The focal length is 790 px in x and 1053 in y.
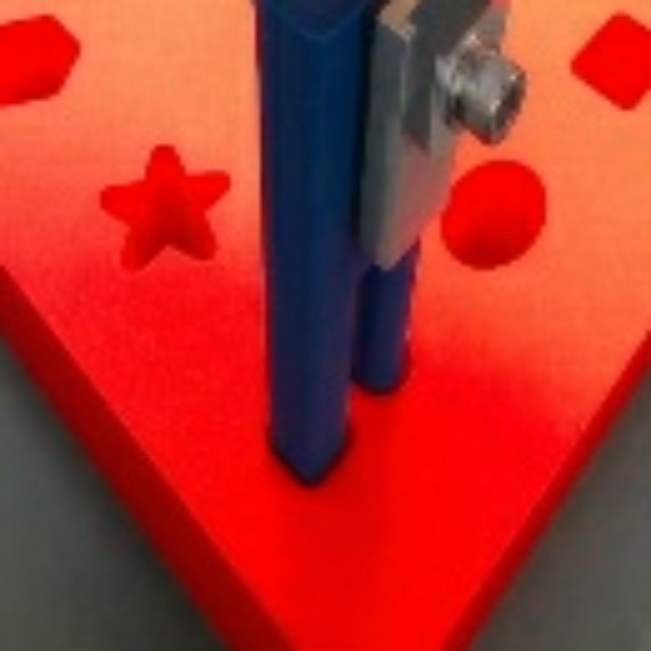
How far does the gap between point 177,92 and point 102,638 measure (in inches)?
4.89

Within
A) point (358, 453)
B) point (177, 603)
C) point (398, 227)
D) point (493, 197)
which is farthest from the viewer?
point (493, 197)

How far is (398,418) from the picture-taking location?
19.5cm

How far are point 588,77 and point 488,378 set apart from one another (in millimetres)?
117

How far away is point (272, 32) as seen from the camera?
0.370 ft

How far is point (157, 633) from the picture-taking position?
215mm

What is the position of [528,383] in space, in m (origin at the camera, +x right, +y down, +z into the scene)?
(0.052, 0.011, 0.201)

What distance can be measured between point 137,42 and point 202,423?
11.2 centimetres

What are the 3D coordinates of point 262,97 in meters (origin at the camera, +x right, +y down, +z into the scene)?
(-0.010, -0.026, 0.122)

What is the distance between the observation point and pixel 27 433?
0.242 metres

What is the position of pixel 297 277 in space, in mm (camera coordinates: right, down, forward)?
(-5, -6, 139)

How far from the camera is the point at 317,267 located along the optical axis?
0.449ft

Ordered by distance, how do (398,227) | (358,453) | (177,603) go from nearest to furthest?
(398,227) → (358,453) → (177,603)

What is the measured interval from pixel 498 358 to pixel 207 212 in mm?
86

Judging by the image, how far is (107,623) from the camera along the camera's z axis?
0.708ft

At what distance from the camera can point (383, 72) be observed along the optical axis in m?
0.114

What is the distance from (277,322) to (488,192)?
4.48 inches

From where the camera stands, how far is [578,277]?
0.715ft

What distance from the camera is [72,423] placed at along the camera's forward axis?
0.770 feet

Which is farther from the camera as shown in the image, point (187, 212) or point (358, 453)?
point (187, 212)

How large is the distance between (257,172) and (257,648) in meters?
0.101

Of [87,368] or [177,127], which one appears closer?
[87,368]

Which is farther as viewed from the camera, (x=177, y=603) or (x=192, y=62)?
(x=192, y=62)
